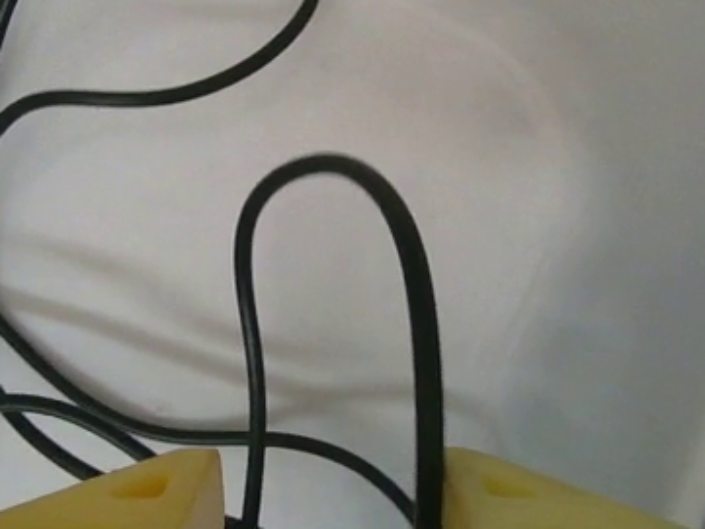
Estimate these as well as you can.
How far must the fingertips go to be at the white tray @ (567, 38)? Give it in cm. 9.9
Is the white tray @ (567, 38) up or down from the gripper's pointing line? up
